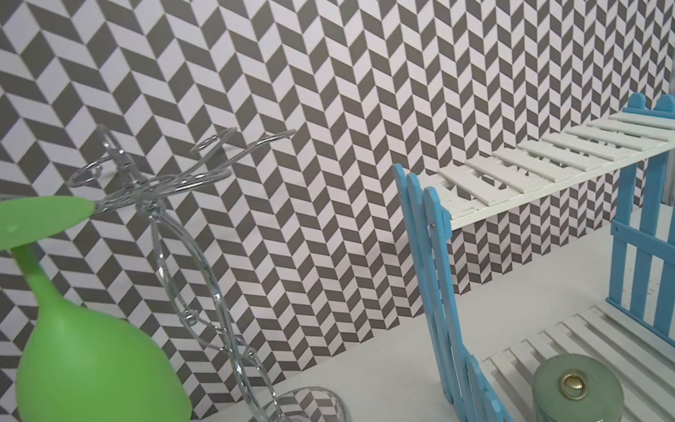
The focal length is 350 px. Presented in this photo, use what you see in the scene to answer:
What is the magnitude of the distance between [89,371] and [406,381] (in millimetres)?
344

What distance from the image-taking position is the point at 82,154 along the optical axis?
0.445 m

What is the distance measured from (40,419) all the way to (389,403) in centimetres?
33.0

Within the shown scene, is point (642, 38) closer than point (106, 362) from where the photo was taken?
No

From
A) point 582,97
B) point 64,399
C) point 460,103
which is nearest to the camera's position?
point 64,399

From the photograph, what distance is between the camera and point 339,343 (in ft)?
1.904

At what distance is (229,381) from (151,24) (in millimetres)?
424

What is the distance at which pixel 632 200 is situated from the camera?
38.2 centimetres

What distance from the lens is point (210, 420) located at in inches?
20.69

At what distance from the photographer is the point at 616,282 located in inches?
16.61

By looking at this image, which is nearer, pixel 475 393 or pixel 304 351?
pixel 475 393

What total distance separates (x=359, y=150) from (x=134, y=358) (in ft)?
1.091

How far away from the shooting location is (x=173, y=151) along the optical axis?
0.461 m

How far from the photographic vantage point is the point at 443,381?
0.406 meters

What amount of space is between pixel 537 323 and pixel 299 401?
35.7cm

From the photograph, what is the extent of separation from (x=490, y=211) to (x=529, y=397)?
26.4 cm

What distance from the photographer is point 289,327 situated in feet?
1.808

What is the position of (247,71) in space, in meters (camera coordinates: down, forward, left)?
(-0.142, 0.451, 0.091)

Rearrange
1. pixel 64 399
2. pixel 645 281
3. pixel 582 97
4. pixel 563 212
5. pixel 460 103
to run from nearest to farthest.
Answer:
pixel 64 399 < pixel 645 281 < pixel 460 103 < pixel 582 97 < pixel 563 212

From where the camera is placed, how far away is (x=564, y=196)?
605 millimetres

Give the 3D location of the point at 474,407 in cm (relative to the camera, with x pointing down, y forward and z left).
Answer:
(18.4, 31.6, -13.6)

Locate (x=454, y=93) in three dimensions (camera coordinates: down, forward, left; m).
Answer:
(-0.160, 0.509, -0.175)
